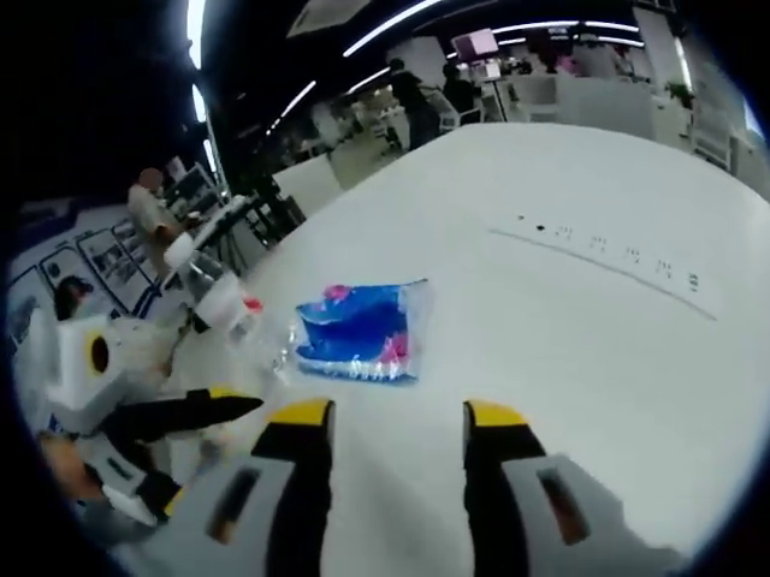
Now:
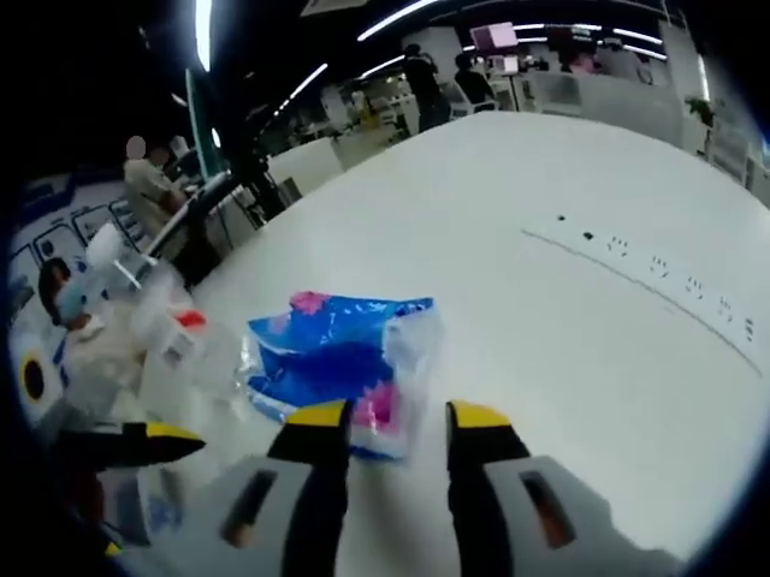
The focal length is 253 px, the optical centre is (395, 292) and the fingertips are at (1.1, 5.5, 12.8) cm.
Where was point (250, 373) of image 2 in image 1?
[298, 343]
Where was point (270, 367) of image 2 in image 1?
[312, 339]
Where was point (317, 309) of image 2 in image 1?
[345, 296]
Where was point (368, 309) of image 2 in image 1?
[383, 291]
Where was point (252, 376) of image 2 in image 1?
[299, 346]
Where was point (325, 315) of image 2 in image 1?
[352, 298]
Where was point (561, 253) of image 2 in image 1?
[536, 246]
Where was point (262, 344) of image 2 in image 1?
[308, 320]
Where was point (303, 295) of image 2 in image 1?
[334, 287]
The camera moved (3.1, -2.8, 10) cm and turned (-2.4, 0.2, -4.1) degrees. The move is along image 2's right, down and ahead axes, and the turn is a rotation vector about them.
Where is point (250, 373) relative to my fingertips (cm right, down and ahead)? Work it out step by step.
Match in image 1: (298, 343)
Lens distortion: too large to triangulate
Estimated depth ~ 16.6 cm
Right of the camera ~ -11.3 cm
Down from the camera ~ 6.3 cm
Offset = (right, down, depth) - fingertips = (-11.3, 6.3, 16.6) - (1.1, 5.5, 12.8) = (-12.4, 0.8, 3.8) cm
Between the fingers? no
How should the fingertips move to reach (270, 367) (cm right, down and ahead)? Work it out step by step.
Match in image 1: (312, 339)
Lens distortion: too large to triangulate
Estimated depth ~ 16.7 cm
Right of the camera ~ -9.5 cm
Down from the camera ~ 5.6 cm
Offset = (right, down, depth) - fingertips = (-9.5, 5.6, 16.7) - (1.1, 5.5, 12.8) = (-10.6, 0.1, 3.9) cm
Between the fingers? no
